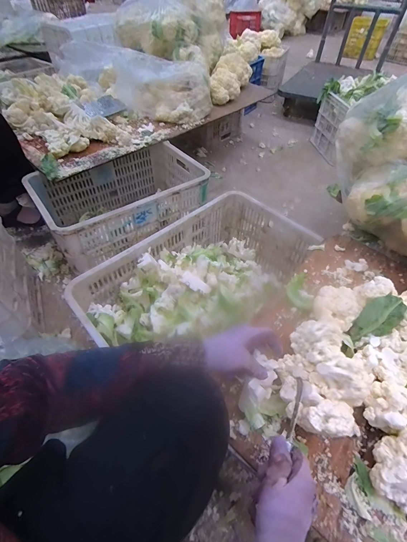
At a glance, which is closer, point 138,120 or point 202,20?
point 138,120

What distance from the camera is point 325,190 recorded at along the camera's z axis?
1435 millimetres

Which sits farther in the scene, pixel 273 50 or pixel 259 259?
pixel 273 50

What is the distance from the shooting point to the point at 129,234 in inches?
36.43

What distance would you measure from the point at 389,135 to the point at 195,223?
529 mm

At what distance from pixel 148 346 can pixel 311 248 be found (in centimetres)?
49.3

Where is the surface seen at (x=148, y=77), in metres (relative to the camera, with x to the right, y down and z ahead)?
(-0.231, -0.819, 1.151)

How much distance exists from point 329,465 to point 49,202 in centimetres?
117.7

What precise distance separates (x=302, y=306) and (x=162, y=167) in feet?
3.259

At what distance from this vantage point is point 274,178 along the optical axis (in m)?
1.487

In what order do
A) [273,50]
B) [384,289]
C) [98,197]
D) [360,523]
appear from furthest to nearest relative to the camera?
[273,50] > [98,197] > [384,289] > [360,523]

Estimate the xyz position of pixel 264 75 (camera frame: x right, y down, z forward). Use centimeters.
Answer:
(49.8, -159.7, 222.4)

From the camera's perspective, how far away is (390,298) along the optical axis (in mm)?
458

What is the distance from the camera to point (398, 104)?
1.802 ft

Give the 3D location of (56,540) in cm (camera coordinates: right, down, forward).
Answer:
(-13.0, 24.0, 24.3)

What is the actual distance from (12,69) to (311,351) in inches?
91.64

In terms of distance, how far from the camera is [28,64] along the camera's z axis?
179.9 cm

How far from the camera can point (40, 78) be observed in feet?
3.990

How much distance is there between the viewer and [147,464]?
0.269 metres

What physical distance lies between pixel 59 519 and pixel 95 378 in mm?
125

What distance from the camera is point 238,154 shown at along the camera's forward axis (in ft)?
5.540

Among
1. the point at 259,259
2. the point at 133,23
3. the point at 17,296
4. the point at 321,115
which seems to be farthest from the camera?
the point at 321,115
